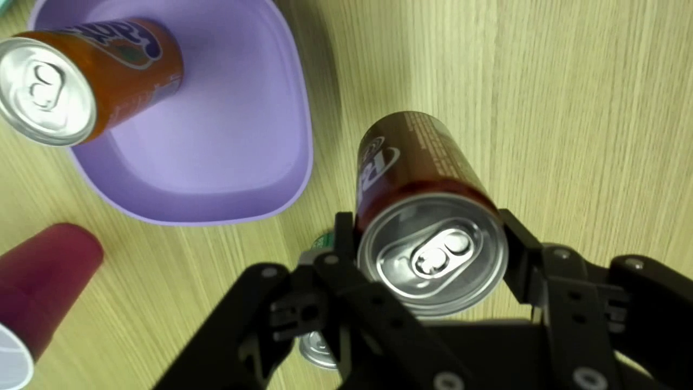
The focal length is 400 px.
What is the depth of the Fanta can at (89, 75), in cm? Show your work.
True span ≈ 6.1 cm
Edge pixels: (83, 24), (97, 136)
Apparent span = √((97 - 83)² + (136 - 24)²) = 113 px
Depth = focal length · true span / apparent span = 400 · 6.1 / 113 = 21.6 cm
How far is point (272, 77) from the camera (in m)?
0.291
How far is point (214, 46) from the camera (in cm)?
28.2
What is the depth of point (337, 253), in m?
0.126
